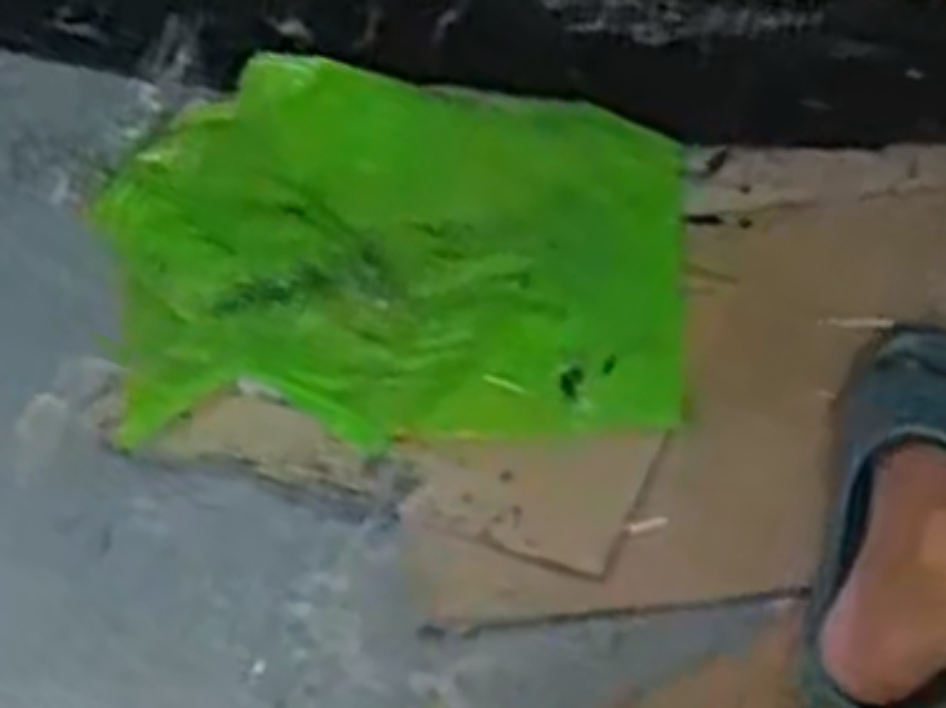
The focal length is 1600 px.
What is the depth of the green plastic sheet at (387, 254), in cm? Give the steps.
Opposite edges: (91, 220), (683, 220)
Real size ≈ 37.7 cm
Apparent size = 683 − 91 = 592 px
Depth = focal length × real size ÷ apparent size = 1600 × 37.7 ÷ 592 = 101.9 cm
